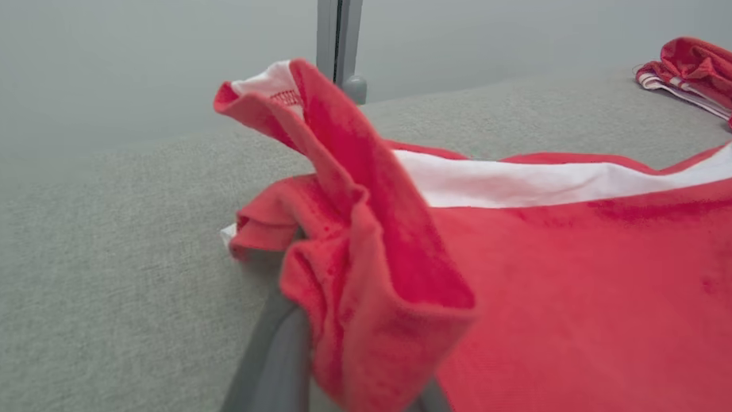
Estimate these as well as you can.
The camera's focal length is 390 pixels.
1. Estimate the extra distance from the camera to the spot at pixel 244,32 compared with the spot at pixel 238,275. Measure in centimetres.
31.2
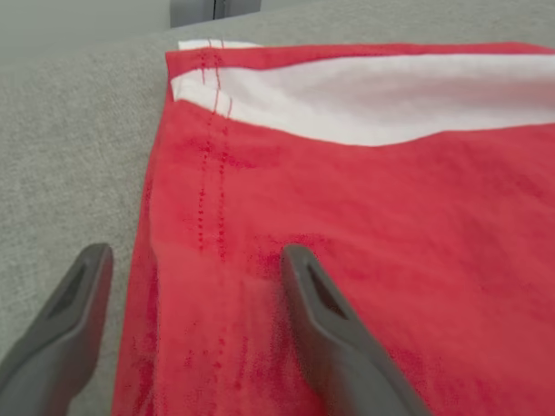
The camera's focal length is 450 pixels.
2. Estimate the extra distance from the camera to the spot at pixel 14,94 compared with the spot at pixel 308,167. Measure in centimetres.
3.1
